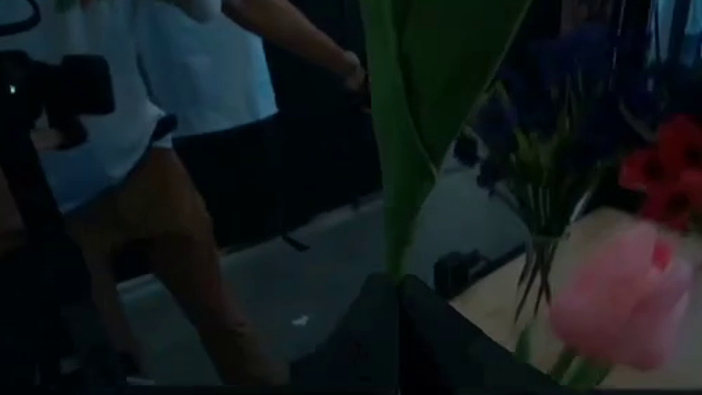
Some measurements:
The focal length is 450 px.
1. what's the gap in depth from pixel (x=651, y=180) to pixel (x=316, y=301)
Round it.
Pixel (x=316, y=301) is farther by 179 centimeters.
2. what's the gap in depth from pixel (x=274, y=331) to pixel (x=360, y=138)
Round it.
Pixel (x=360, y=138) is farther by 99 centimeters.
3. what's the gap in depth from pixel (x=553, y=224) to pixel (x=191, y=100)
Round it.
Pixel (x=191, y=100) is farther by 162 centimeters.
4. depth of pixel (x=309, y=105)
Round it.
Its depth is about 255 centimeters.
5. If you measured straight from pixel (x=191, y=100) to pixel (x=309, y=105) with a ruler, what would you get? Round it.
About 68 centimeters.
